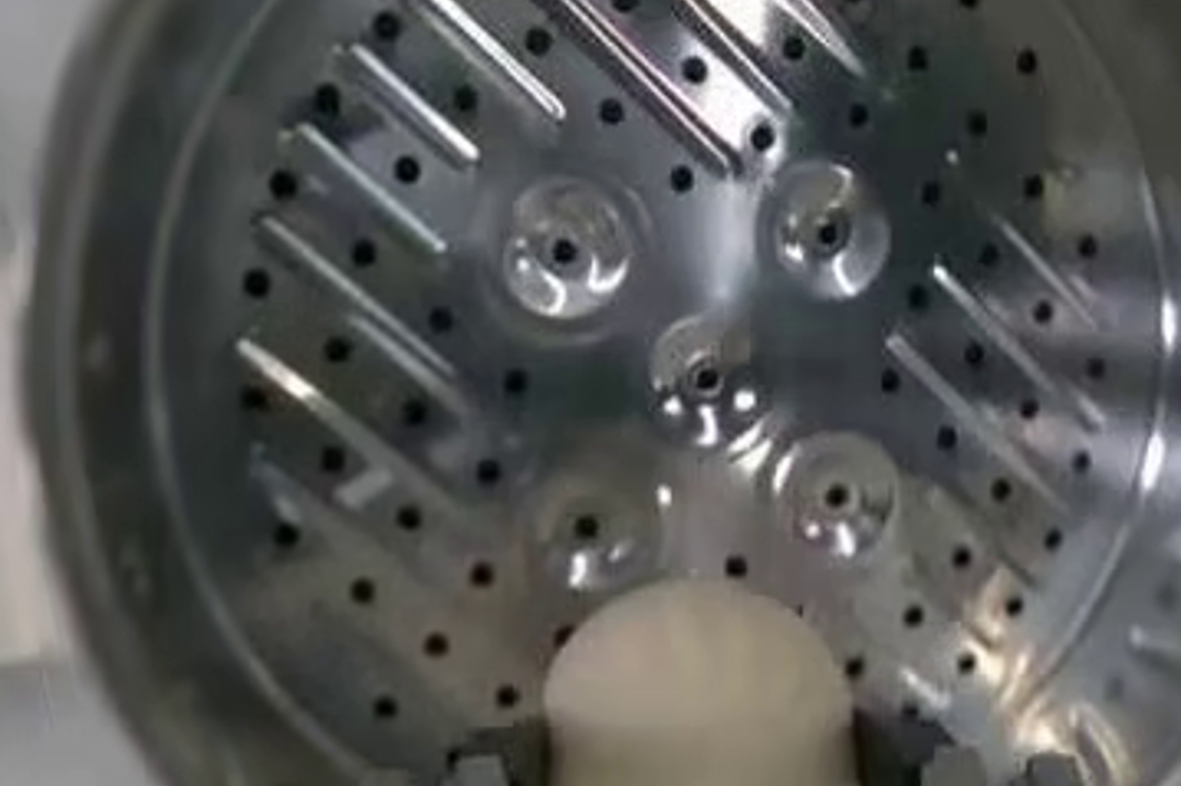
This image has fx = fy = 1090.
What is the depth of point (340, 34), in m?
0.260
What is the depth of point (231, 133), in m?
0.257
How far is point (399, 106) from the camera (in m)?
0.267
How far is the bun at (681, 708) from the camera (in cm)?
23.2
